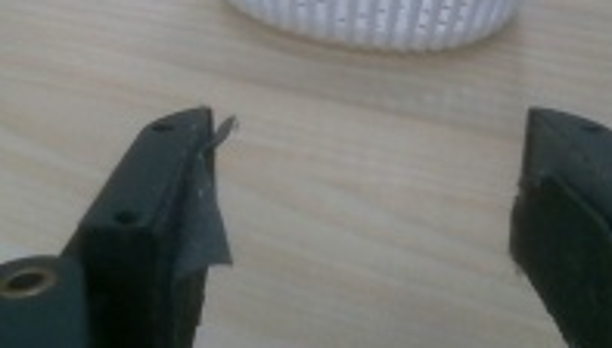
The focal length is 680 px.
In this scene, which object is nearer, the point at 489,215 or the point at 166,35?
the point at 489,215

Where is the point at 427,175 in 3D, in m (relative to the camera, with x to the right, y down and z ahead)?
(0.035, 0.000, 0.195)

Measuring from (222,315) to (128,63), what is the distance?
10.7cm

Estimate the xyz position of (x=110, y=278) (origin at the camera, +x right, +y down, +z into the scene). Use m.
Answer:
(-0.020, 0.010, 0.069)

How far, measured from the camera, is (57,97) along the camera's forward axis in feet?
0.69

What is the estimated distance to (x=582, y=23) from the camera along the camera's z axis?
10.48 inches

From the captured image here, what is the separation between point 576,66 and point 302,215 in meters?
0.13

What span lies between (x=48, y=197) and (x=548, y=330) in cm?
12.9

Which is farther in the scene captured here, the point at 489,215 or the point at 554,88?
the point at 554,88

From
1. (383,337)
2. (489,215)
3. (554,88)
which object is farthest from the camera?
(554,88)

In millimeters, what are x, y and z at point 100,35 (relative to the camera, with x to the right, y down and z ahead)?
(-74, -50, 239)

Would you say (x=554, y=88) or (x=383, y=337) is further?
(x=554, y=88)

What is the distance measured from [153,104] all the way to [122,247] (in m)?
0.15

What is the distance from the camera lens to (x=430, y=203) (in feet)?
0.61

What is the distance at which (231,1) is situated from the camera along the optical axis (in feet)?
0.82

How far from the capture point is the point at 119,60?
0.23 m

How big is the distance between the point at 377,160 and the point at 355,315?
5.4 centimetres

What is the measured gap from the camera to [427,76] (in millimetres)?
231

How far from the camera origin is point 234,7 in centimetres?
25.8

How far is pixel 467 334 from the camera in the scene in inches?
6.17

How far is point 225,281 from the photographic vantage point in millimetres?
164

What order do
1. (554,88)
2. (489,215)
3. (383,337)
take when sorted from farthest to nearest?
(554,88), (489,215), (383,337)
